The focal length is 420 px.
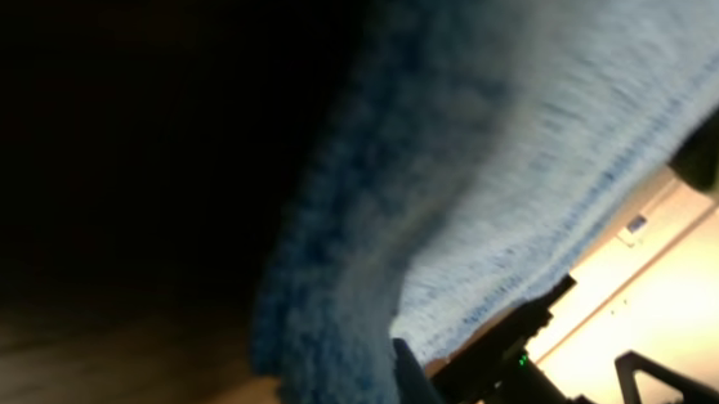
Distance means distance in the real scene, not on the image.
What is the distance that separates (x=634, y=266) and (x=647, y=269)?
0.083 m

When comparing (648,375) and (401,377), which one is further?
(648,375)

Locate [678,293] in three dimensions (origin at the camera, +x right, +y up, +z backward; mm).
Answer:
(2274, -657, -2899)

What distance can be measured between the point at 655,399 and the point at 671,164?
0.604 ft

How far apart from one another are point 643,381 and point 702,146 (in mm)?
180

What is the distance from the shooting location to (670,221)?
3160 millimetres

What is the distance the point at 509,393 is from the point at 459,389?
7.3cm

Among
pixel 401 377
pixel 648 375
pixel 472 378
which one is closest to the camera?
pixel 401 377

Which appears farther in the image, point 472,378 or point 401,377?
point 472,378

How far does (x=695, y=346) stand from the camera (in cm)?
273.5

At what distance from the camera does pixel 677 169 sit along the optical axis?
1.085 ft

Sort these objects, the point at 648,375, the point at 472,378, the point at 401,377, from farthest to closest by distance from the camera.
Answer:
the point at 472,378 → the point at 648,375 → the point at 401,377

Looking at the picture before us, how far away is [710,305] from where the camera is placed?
2.800m

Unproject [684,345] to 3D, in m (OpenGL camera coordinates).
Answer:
(2.216, -0.979, -2.759)

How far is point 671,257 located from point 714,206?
0.502 metres

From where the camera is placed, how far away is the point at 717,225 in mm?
2971

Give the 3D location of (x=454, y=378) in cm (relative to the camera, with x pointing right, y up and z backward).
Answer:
(8.1, -15.1, -35.2)

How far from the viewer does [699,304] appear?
9.283 ft

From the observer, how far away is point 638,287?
9.810 ft

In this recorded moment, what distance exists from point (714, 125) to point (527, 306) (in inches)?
8.89

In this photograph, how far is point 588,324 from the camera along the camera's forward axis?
2971 millimetres

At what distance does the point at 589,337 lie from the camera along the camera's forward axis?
115.37 inches
